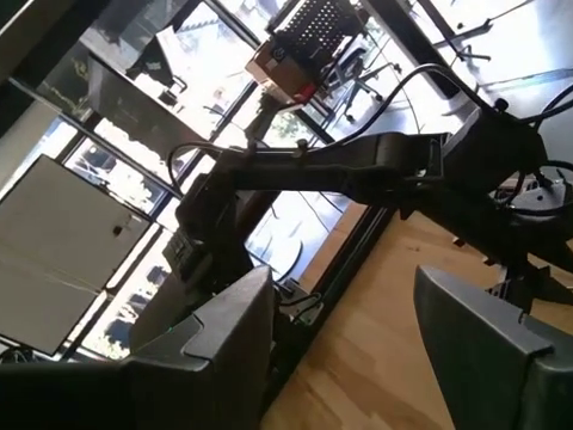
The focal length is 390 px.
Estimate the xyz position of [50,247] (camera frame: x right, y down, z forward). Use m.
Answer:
(-1.685, 0.237, 2.904)

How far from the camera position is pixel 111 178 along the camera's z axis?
3.390 metres

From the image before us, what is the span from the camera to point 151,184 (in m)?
3.436

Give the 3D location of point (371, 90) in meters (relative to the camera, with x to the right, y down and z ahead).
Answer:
(0.802, -1.163, 3.566)

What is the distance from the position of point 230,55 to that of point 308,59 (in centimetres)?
148.9

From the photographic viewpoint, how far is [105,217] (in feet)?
10.024

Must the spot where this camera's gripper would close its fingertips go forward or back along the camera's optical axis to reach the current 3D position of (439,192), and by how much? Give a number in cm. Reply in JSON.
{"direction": "forward", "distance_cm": 26.3}

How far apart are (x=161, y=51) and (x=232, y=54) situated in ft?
2.525

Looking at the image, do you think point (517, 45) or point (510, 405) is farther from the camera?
point (517, 45)

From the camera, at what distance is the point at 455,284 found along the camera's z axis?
0.286 feet

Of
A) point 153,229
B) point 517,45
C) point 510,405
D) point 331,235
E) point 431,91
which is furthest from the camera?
point 153,229

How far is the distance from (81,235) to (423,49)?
8.919 ft

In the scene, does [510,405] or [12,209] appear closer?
[510,405]

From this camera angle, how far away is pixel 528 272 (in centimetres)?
37.5

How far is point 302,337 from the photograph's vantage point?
73.7cm

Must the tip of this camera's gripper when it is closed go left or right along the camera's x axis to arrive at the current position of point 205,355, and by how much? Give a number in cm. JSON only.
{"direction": "left", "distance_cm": 3.1}

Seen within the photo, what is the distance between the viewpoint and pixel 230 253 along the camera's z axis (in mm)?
564

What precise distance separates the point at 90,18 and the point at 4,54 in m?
0.700

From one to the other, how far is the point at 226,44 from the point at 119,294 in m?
2.336

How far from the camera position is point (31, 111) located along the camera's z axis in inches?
127.76

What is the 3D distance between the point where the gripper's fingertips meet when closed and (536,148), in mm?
315

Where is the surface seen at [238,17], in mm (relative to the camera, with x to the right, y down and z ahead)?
(-431, -1792, 3550)

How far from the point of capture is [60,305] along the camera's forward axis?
2.911 m

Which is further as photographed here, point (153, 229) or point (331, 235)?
point (153, 229)

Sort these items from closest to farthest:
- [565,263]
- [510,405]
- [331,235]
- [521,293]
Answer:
[510,405] < [521,293] < [565,263] < [331,235]

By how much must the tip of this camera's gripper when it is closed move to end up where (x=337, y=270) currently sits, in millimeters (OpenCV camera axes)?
(86, 94, 677)

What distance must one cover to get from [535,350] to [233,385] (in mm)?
50
